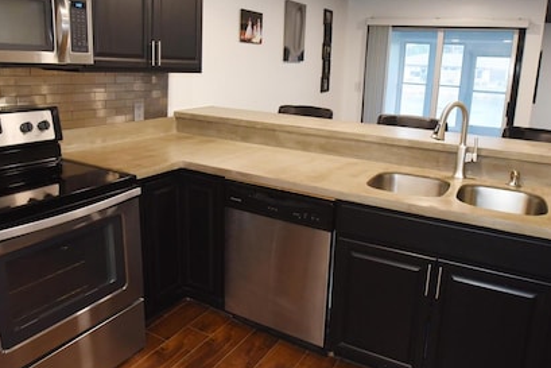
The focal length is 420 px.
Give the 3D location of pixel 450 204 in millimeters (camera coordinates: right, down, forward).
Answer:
(724, 81, 1737)

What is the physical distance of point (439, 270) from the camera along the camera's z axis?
5.75ft

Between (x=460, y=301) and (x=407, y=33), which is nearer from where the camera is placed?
(x=460, y=301)

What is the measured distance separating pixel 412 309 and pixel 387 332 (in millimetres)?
178

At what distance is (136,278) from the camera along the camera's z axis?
6.88 feet

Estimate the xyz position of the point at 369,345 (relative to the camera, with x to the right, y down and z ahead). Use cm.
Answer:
(44, 74, 201)

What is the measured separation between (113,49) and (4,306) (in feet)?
4.19

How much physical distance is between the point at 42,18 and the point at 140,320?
1463 millimetres

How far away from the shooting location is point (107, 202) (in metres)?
1.84

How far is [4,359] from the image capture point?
160 cm

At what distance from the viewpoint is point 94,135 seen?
2.52 metres

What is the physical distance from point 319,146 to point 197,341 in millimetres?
1275

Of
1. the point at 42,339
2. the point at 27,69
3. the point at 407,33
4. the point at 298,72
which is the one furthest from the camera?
the point at 407,33

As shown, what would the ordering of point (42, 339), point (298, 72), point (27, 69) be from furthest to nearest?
point (298, 72) → point (27, 69) → point (42, 339)

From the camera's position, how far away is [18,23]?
1.73m

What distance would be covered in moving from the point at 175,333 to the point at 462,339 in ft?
4.70

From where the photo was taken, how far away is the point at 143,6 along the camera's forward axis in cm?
225

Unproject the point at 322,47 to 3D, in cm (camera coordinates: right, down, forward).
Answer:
(59, -171, 517)

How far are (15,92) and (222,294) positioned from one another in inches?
58.5

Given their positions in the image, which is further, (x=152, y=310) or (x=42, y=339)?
(x=152, y=310)

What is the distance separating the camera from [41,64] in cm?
183

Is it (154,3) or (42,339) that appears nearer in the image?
(42,339)

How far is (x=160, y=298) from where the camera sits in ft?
7.77
